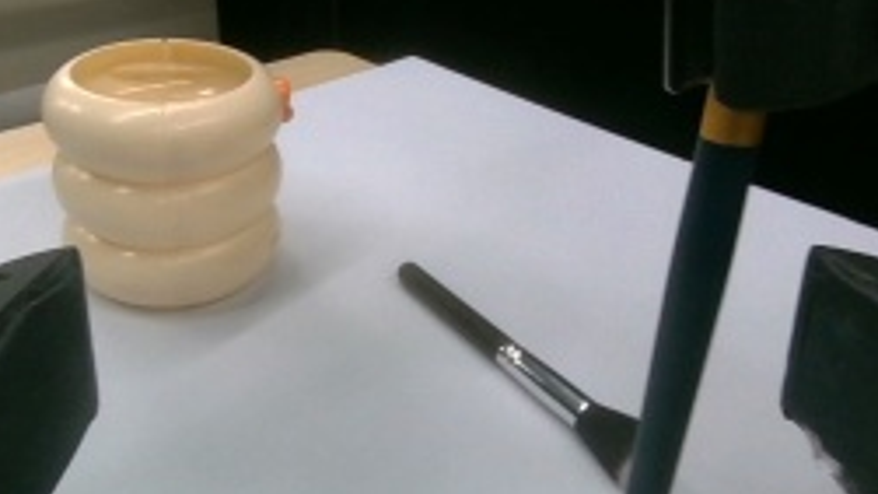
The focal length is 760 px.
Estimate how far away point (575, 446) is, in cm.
29.5
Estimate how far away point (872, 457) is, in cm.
7.9
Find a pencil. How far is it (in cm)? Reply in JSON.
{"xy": [729, 145], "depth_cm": 9.9}
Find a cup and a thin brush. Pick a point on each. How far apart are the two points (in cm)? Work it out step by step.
Cup: at (166, 110), depth ≈ 30.0 cm
Thin brush: at (603, 429), depth ≈ 28.7 cm
Difference in the image plane ≈ 20.8 cm
Depth difference = 30.0 - 28.7 = 1.3 cm
Distance = √(difference in the image plane² + depth difference²) = √(20.8² + 1.3²) = 20.8 cm
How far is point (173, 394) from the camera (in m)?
0.30
